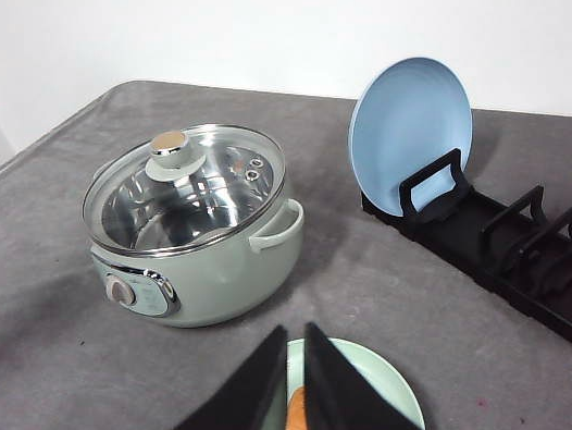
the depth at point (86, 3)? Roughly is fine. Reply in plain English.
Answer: About 1109 millimeters from the camera.
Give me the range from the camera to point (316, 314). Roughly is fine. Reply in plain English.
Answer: It's 571 millimeters away.
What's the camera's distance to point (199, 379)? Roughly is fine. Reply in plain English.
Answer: Roughly 531 millimeters.
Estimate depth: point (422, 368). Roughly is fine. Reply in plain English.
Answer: 497 millimeters, roughly.
